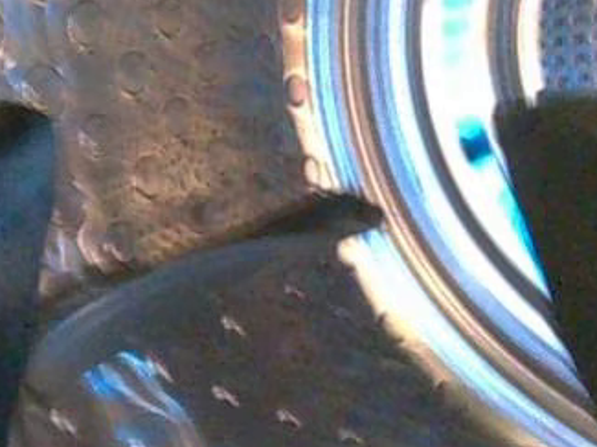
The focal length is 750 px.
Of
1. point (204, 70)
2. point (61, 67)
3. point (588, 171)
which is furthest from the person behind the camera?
point (204, 70)

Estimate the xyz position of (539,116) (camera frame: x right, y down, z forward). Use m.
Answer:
(0.028, -0.013, 0.092)

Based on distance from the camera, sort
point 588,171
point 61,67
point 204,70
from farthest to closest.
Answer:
1. point 204,70
2. point 61,67
3. point 588,171

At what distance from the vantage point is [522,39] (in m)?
0.525

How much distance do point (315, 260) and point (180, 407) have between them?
0.139m

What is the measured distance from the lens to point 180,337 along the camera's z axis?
420 mm

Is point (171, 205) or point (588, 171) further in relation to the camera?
point (171, 205)

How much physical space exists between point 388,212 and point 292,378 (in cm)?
13.5

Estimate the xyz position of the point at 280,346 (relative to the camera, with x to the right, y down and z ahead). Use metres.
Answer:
(-0.012, 0.075, 0.466)

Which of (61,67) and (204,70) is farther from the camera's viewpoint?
(204,70)

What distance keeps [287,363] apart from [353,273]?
0.269ft

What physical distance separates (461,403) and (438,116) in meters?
0.191

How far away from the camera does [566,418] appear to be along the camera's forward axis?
0.470m

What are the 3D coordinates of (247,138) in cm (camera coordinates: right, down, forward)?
(-3.4, -5.5, 47.9)

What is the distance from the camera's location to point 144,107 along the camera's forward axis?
0.421 m

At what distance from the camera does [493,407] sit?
0.498 meters

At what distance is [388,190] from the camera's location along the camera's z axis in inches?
20.64

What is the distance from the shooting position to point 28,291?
0.250ft

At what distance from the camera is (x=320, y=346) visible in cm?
48.2

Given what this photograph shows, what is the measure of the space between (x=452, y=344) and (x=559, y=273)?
43.6cm

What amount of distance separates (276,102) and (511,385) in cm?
23.4

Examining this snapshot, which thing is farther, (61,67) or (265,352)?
(265,352)

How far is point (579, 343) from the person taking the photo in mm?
87
